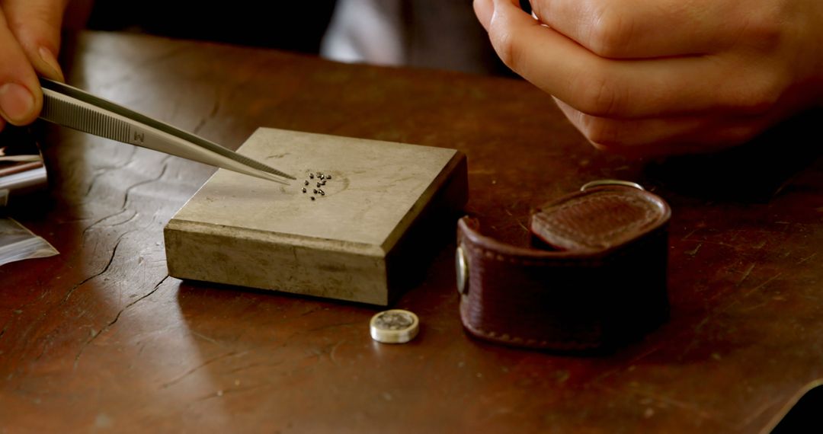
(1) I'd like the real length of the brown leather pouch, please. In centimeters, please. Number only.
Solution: 7.2
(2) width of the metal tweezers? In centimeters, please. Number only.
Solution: 1.2
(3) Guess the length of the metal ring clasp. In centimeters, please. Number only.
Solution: 2.3
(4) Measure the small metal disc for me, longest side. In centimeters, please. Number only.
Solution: 1.7
